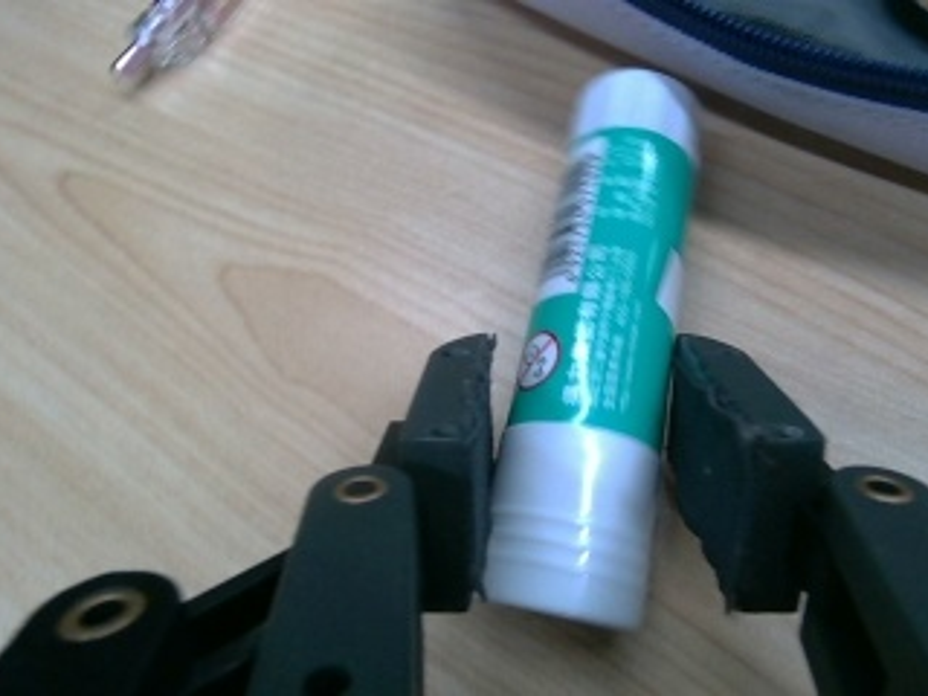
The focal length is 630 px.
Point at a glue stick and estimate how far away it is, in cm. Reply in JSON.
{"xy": [572, 503], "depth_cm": 9.3}
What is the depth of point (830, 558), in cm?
6.5
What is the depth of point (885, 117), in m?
0.106
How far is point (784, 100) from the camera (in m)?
0.116
